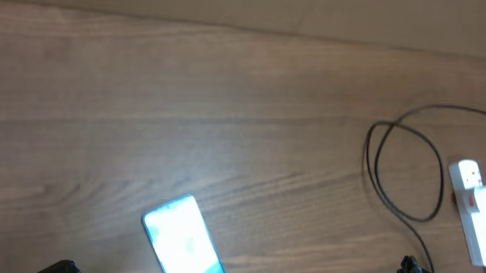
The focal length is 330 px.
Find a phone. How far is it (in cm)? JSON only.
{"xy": [175, 224], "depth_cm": 45.1}
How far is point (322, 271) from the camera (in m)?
0.526
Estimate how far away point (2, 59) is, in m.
0.425
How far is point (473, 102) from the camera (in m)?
0.754
